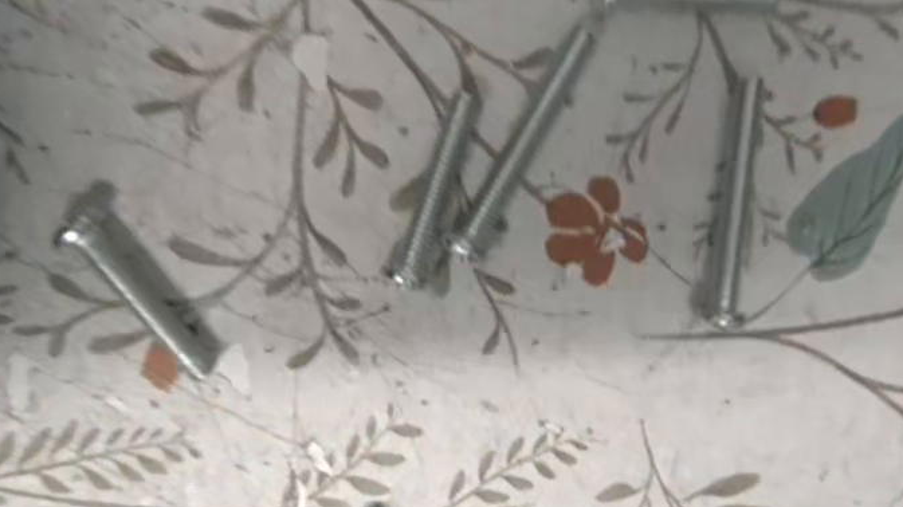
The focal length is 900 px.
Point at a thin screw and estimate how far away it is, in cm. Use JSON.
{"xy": [537, 117], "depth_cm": 16.0}
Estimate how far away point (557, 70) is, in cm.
15.9
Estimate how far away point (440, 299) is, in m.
0.17
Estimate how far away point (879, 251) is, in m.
0.18
